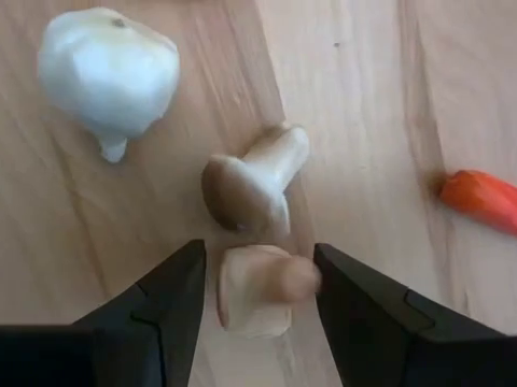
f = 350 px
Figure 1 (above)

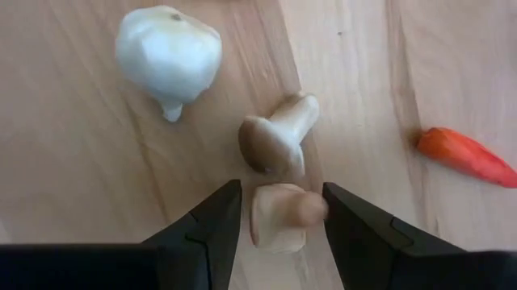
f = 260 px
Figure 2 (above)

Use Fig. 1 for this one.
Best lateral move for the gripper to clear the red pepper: left.
